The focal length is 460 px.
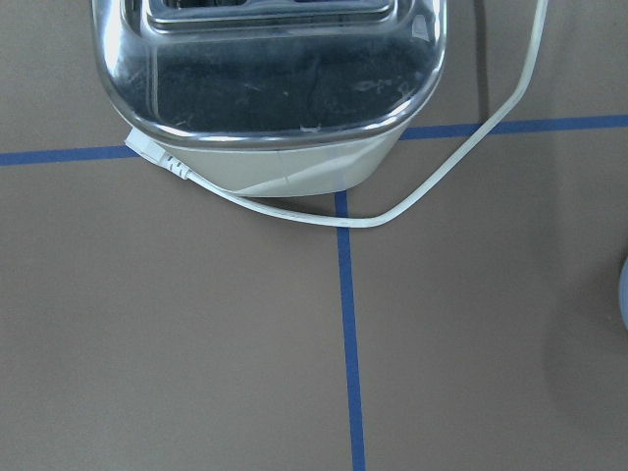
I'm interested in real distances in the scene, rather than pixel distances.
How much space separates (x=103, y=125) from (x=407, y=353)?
312mm

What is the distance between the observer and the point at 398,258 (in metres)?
0.37

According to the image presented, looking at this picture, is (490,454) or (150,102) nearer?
(150,102)

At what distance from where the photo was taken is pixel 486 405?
1.204 feet

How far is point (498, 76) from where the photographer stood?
37.9 centimetres

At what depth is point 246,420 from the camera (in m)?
0.36

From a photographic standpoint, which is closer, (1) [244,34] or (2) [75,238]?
(1) [244,34]

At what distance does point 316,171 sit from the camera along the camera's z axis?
25.8cm

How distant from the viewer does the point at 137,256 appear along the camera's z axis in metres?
0.37

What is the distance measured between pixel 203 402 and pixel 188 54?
27.6 centimetres

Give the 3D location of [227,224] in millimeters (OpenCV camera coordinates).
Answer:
(-71, -11, 372)

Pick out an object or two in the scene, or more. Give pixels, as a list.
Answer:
- looped white cable (429, 184)

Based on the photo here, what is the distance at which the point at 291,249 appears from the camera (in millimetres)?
372

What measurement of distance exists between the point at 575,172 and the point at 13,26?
0.48 metres

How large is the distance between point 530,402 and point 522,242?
0.425 ft

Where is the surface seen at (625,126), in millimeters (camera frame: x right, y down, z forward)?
(259, -93, 377)

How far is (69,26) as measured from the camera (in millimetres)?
379
